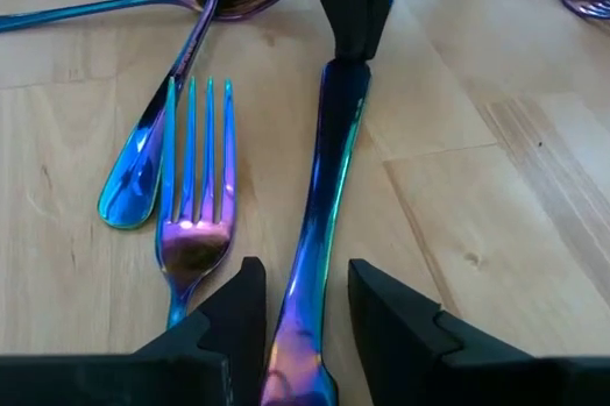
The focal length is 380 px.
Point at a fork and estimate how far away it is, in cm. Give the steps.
Position in the image: (192, 236)
Edges: (161, 200), (235, 206)
Size in pixels = sqrt((235 - 161)^2 + (206 - 200)^2) = 74 px
Actual size ≈ 2.4 cm
Depth = focal length * actual size / size in pixels = 380 * 2.4 / 74 = 12.3 cm
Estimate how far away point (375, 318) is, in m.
0.084
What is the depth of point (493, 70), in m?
0.181
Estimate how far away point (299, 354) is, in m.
0.093
